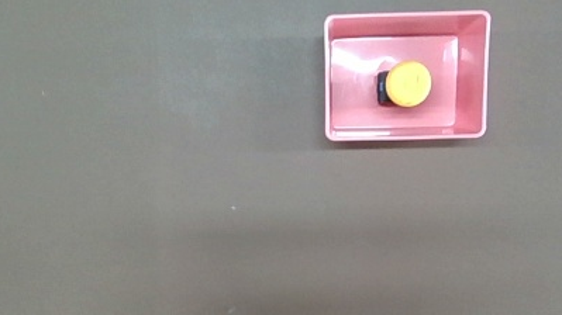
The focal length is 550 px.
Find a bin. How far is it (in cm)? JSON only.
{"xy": [404, 134], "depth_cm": 52.1}
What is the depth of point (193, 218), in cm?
58.5
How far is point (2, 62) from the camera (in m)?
0.559
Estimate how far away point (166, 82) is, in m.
0.558
